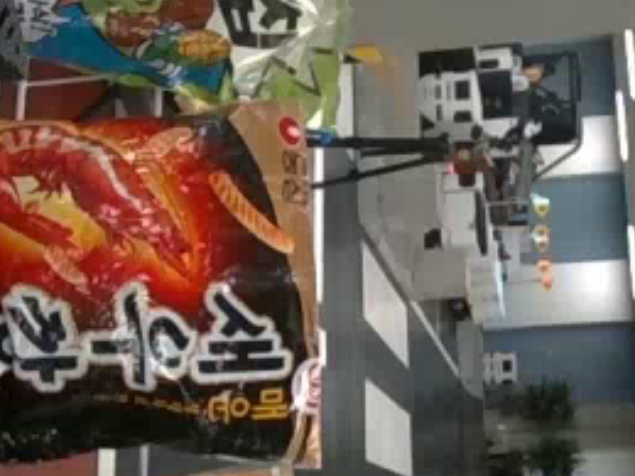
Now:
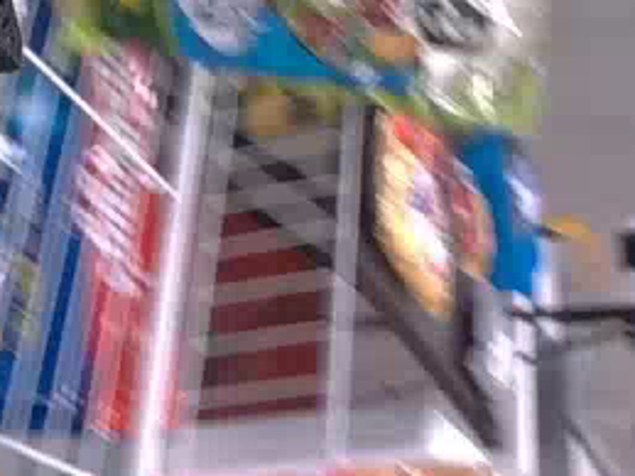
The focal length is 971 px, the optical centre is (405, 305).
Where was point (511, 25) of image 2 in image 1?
[318, 14]
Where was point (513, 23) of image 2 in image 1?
[321, 11]
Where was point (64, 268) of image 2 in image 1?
out of view
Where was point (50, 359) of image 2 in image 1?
out of view
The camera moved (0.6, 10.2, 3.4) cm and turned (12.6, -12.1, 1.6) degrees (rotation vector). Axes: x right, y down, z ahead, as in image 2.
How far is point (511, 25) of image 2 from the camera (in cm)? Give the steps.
Match in image 1: (318, 14)
Lens distortion: small
With the camera's turn undone = (318, 14) rotated by (-12.6, 12.1, -1.6) degrees = (519, 236)
Disparity in y = 236 - 25 = 211 px
Pixels from centre = 236 - 305 = -69 px
Depth = (focal length × move down - pixels from centre × move ahead) / disparity = (971 × 10.2 - (-69) × 3.4) / 211 = (9904.2 - (-234.6)) / 211 = 10138.8 / 211 = 48.1 cm
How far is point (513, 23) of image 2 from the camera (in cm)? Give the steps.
Match in image 1: (321, 11)
Lens distortion: small
With the camera's turn undone = (321, 11) rotated by (-12.6, 12.1, -1.6) degrees = (522, 233)
Disparity in y = 233 - 23 = 210 px
Pixels from centre = 233 - 305 = -72 px
Depth = (focal length × move down - pixels from centre × move ahead) / disparity = (971 × 10.2 - (-72) × 3.4) / 210 = (9904.2 - (-244.8)) / 210 = 10149 / 210 = 48.3 cm
